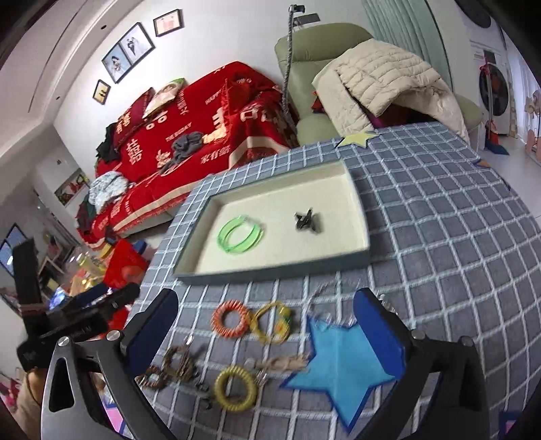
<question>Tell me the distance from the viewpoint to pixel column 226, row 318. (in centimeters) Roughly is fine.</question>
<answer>Approximately 26 centimeters</answer>
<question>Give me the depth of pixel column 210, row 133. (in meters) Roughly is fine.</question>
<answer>Approximately 1.48 meters</answer>
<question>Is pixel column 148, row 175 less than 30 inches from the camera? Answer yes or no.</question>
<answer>No</answer>
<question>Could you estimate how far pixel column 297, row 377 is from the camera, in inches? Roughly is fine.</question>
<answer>Approximately 7 inches</answer>
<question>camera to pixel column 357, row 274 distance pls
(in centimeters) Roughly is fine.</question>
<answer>Approximately 22 centimeters</answer>
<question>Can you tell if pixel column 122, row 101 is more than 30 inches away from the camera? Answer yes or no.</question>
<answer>Yes</answer>
